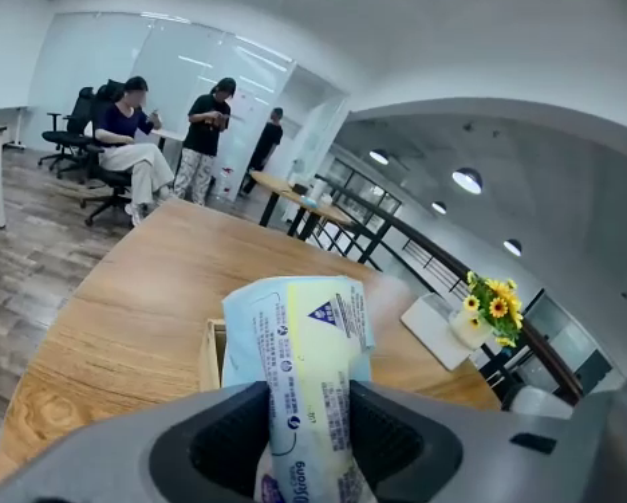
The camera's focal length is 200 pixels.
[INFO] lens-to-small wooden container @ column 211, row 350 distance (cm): 13
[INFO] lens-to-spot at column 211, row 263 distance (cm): 35
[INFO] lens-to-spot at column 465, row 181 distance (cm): 282
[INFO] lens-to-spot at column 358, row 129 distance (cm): 527
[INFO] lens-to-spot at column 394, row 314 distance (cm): 56
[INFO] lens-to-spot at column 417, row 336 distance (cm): 50
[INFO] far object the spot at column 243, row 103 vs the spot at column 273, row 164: spot at column 273, row 164
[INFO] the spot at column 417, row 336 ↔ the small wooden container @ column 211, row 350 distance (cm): 54
